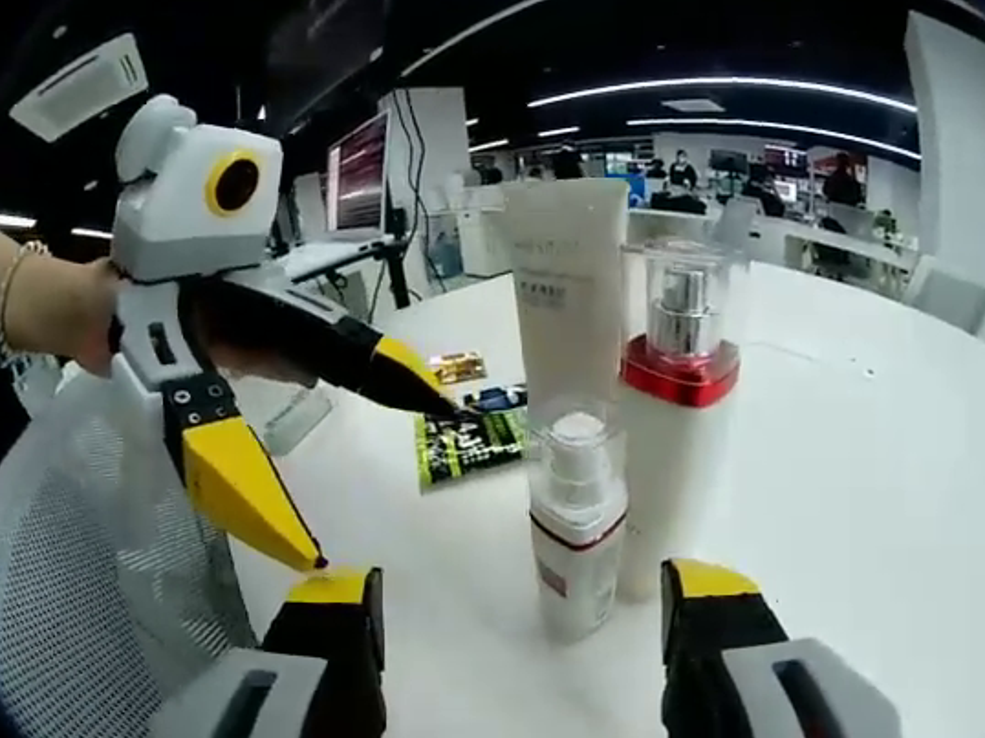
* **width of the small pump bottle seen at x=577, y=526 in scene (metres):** 0.033
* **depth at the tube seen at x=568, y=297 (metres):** 0.149
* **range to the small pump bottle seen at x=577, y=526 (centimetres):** 11.6
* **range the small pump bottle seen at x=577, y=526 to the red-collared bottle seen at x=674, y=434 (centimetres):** 4.4
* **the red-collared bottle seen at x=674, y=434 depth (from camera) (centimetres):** 12.3
